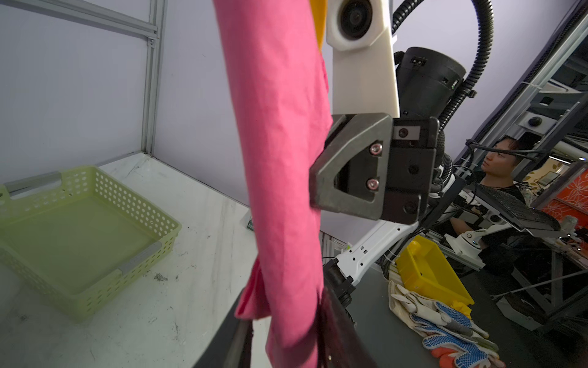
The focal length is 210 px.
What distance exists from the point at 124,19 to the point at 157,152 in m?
0.413

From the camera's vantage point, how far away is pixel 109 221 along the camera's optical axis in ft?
1.642

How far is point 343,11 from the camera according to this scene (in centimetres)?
12.9

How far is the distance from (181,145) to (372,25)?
80.7 cm

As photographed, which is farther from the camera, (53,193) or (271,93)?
(53,193)

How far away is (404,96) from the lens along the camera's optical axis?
0.194 metres

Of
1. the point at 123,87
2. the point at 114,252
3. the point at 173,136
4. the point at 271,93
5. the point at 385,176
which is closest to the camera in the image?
the point at 271,93

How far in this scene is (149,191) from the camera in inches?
24.83

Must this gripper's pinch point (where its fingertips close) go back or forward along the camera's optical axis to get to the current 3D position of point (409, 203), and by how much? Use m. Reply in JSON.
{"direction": "forward", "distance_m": 0.045}

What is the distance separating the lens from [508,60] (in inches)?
20.16

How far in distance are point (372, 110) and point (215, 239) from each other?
21.89 inches

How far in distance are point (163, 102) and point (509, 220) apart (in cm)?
108.5

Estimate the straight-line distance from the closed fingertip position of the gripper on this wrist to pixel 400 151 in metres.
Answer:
0.115

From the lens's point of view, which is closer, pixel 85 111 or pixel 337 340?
pixel 337 340

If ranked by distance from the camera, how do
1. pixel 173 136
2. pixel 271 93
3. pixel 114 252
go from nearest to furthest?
pixel 271 93
pixel 114 252
pixel 173 136

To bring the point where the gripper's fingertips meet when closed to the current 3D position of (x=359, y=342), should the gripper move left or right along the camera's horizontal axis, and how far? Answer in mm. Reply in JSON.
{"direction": "right", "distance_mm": 23}

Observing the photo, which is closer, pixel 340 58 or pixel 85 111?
pixel 340 58

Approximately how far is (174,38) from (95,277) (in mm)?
646

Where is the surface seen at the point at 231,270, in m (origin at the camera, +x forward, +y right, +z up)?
(0.532, -0.147, -0.215)

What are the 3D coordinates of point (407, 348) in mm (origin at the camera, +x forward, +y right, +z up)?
(554, 321, -418)

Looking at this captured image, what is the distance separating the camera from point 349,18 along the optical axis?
12.9 cm

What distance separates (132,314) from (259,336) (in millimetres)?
246

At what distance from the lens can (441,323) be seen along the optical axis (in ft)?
1.979

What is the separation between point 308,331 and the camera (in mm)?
79

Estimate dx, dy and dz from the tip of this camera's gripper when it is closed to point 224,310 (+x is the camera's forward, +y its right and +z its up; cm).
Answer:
(35.6, -13.8, -21.1)

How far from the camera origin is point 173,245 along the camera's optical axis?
20.57 inches

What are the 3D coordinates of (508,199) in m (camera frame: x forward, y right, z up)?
(0.617, 0.659, -0.051)
